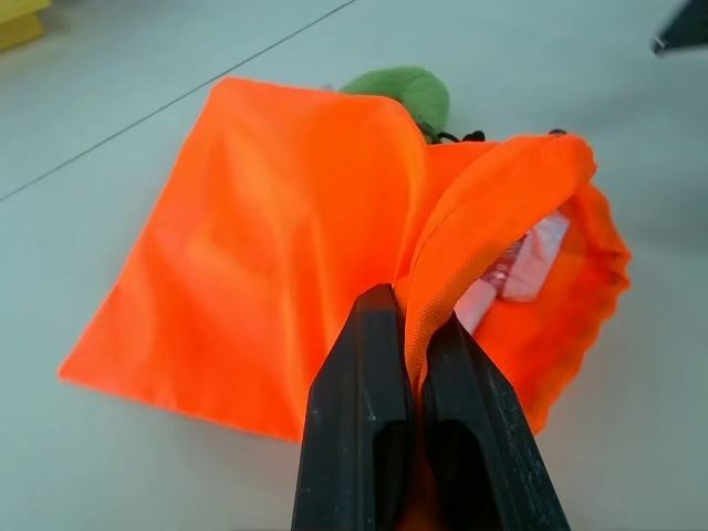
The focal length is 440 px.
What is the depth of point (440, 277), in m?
0.068
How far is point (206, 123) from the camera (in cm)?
17.8
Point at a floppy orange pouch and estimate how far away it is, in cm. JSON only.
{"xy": [303, 199], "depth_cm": 13.0}
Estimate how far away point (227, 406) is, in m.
0.130
